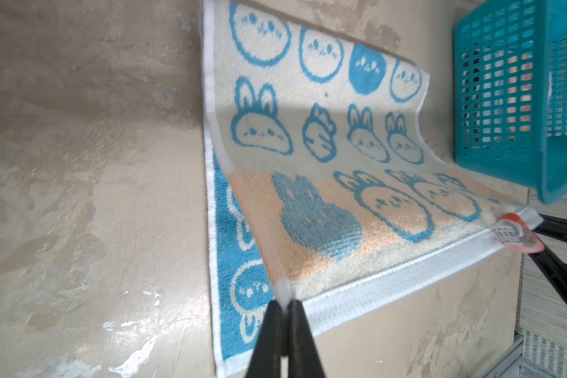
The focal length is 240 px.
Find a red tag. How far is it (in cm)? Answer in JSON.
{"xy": [513, 232], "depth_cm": 16.5}
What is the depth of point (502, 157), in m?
0.306
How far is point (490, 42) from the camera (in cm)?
29.8
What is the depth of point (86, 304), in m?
0.156
